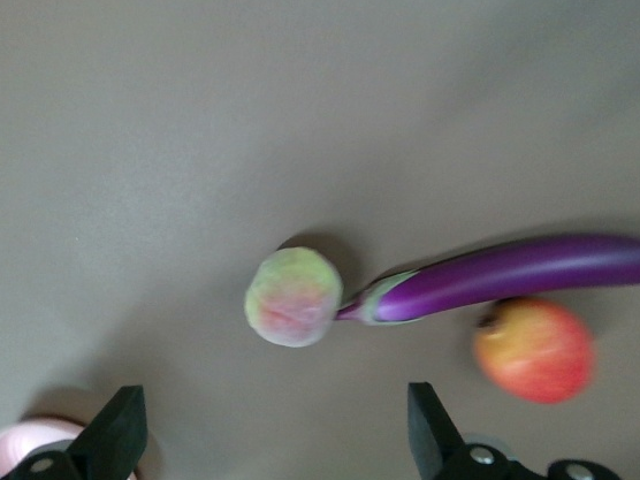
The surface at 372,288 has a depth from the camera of 37.6 centimetres.
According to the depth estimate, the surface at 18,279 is 44.8 centimetres from the camera.
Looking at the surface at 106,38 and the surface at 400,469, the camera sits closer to the surface at 106,38.
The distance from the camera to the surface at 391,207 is 35.8 centimetres.
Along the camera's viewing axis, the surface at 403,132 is 33.1 centimetres out.
